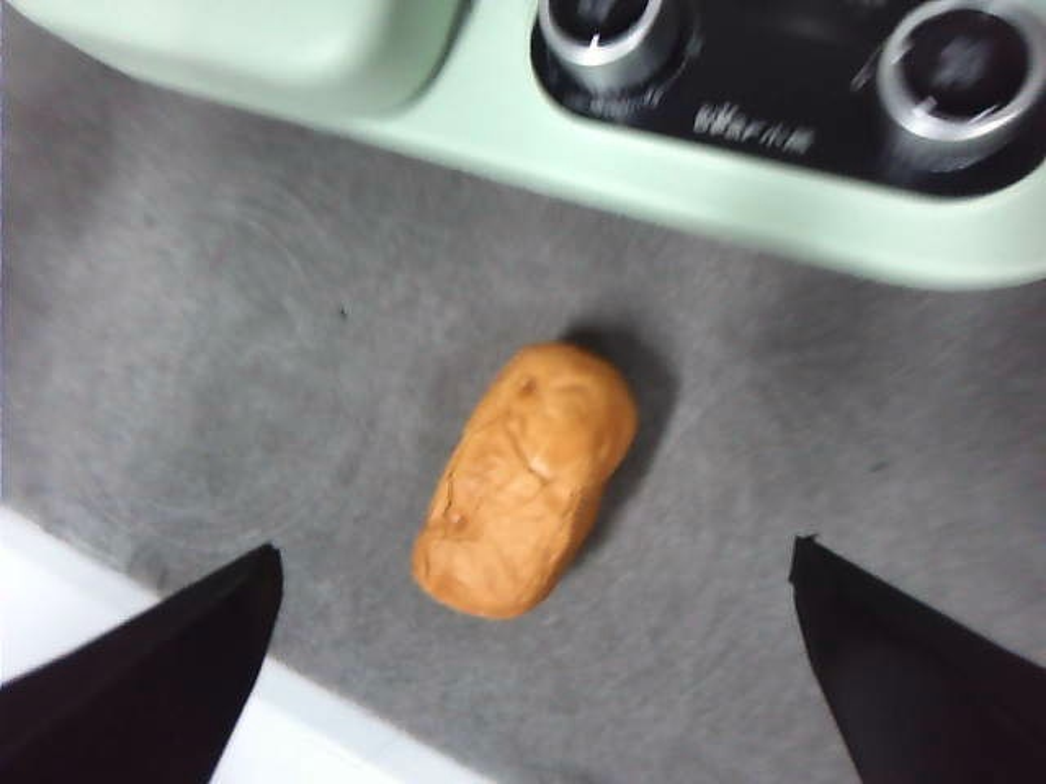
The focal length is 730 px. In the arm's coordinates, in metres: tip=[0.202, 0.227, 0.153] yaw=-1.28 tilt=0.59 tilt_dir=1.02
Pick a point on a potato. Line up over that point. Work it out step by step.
Potato: at (527, 477)
Going straight down, the gripper lands at: (698, 502)
Error right in the image ≈ -0.040 m
Error up in the image ≈ 0.009 m
Image right, in the arm's axes = (cos(yaw), sin(yaw)) = (cos(-1.28), sin(-1.28)) = (0.287, -0.958)
Image up, in the arm's axes = (-sin(yaw), cos(yaw)) = (0.958, 0.287)
Move = error right * image right + error up * image up = -0.040 * (0.287, -0.958) + 0.009 * (0.958, 0.287) = (-0.003, 0.041) m
New position = tip + move = (0.202, 0.227) + (-0.003, 0.041) = (0.199, 0.268) m
Length of the move = sqrt((-0.003)^2 + 0.041^2) = 0.041 m
Already lined up (within 0.02 m)? 0.041 >= 0.02, so no
